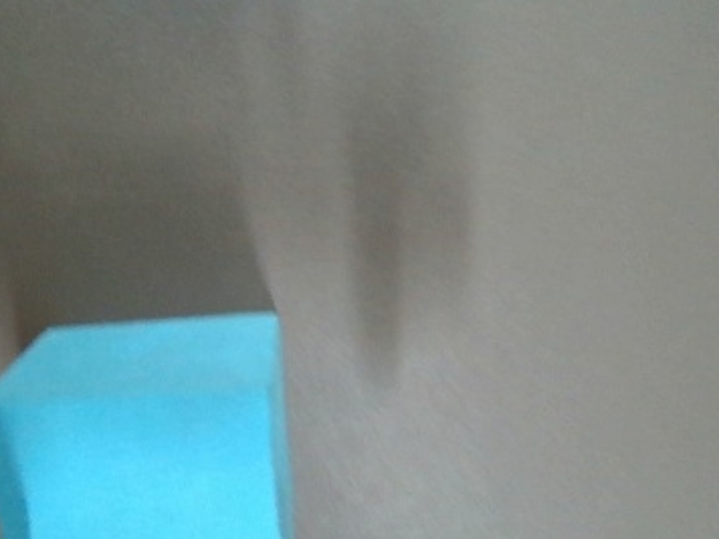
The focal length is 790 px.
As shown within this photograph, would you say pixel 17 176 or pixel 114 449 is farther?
pixel 17 176

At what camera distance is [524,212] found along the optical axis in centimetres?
20.7

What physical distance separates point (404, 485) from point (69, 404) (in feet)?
0.36

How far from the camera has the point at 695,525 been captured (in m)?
0.23

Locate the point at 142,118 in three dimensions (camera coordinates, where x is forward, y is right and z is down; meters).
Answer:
(0.194, -0.054, -0.037)

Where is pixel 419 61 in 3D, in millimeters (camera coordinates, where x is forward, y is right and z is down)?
(198, 14, -50)

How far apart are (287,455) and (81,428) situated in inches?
3.08

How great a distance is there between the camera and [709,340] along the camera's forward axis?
0.719ft

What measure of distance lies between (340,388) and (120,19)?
0.11 m

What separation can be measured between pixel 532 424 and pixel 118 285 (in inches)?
4.69

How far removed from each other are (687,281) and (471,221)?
0.06m

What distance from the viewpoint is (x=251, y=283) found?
0.20m

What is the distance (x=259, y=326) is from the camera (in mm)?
198

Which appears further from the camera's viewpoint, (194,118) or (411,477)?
(411,477)

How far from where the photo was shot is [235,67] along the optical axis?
0.19 metres

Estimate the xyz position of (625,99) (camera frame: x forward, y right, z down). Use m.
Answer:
(0.205, 0.066, -0.042)

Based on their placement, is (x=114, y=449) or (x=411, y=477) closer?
(x=114, y=449)

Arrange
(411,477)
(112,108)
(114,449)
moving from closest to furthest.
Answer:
1. (114,449)
2. (112,108)
3. (411,477)

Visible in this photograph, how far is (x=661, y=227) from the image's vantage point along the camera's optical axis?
21.2 centimetres

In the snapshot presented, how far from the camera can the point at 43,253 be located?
197 mm

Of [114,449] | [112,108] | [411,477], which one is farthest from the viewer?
[411,477]

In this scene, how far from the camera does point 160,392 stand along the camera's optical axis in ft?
0.48

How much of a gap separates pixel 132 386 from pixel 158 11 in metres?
0.09
